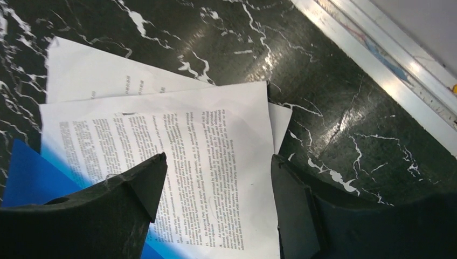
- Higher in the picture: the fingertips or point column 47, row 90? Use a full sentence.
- Point column 47, row 90 is higher in the picture.
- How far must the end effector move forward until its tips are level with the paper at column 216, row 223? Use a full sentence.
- Along the tool axis, the paper at column 216, row 223 sits beyond the tool tip by 1.0 centimetres.
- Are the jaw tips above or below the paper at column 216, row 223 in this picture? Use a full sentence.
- In the picture, the jaw tips are above the paper at column 216, row 223.
